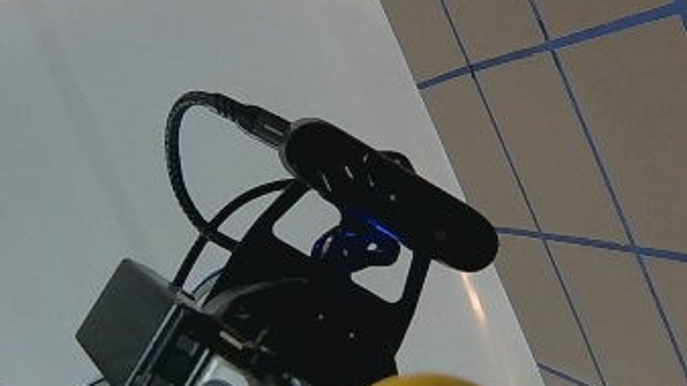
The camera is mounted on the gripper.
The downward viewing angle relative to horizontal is 11°.
